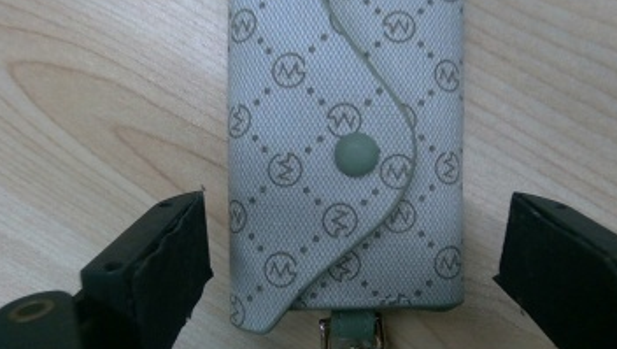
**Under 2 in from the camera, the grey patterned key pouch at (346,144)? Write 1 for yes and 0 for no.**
0

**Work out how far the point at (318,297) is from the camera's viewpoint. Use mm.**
102 mm.

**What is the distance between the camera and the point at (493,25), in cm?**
11.7 cm.

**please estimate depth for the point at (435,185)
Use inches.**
4.0 in.

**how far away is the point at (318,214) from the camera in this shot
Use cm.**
10.0 cm.

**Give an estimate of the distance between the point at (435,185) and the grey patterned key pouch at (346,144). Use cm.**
2.7 cm.

